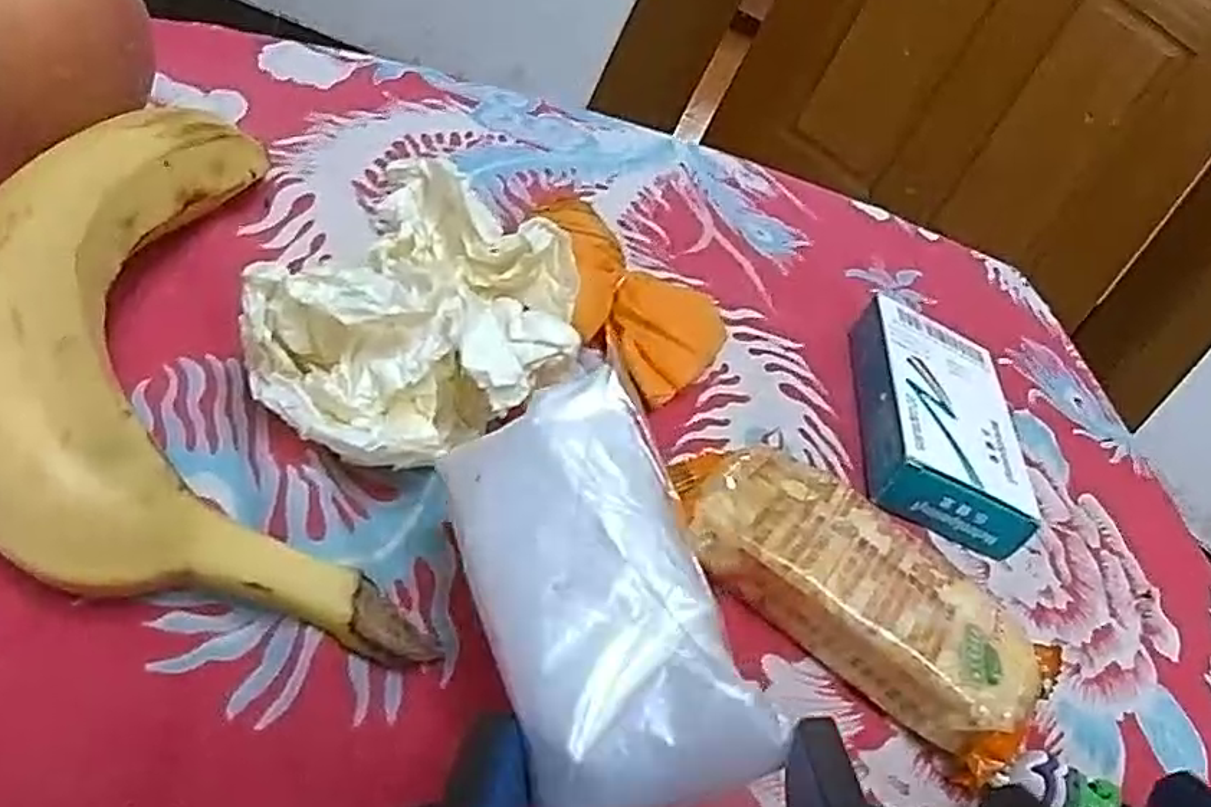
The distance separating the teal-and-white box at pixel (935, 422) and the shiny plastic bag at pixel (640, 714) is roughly 0.158 m.
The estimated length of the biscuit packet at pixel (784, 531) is 0.095 m.
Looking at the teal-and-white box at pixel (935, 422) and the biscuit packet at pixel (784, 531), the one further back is the teal-and-white box.
